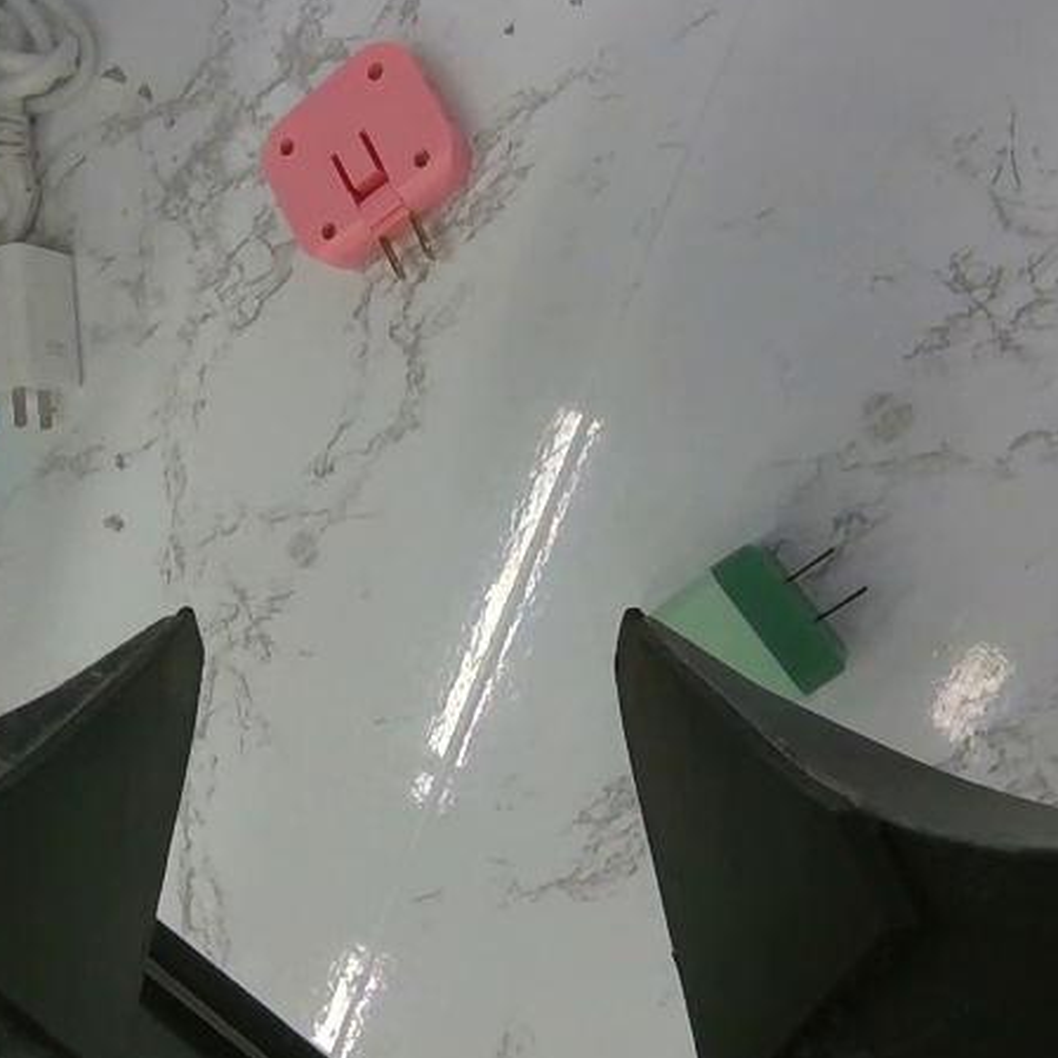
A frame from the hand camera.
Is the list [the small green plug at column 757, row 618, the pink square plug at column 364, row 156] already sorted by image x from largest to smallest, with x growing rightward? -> Yes.
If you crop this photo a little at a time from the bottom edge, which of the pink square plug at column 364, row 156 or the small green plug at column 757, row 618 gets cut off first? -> The small green plug.
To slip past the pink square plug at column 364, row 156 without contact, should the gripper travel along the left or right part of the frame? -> Right.
